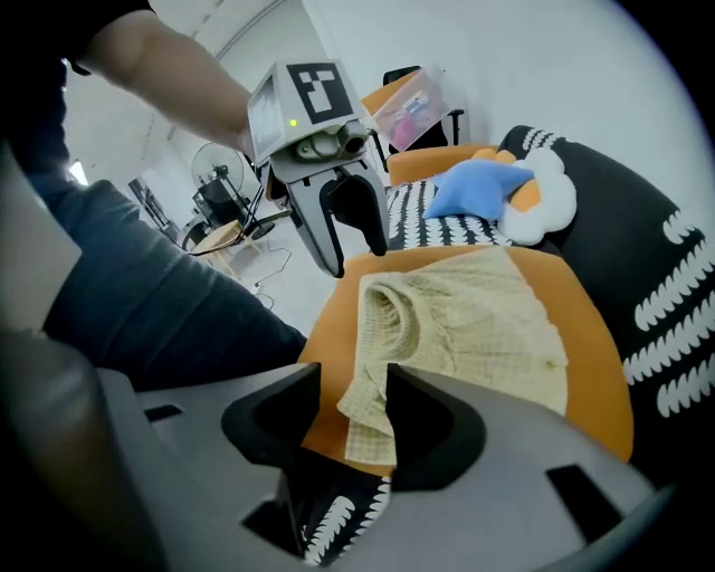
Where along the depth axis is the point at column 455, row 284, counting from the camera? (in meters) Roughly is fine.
0.22 meters.
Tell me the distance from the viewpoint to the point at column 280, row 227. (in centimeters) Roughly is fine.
221 centimeters.
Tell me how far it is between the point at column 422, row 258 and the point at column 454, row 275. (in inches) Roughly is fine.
3 inches.
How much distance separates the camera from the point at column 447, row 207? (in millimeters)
466 millimeters.
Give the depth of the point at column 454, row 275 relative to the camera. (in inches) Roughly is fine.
9 inches.
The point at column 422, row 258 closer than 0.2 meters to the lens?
Nope.
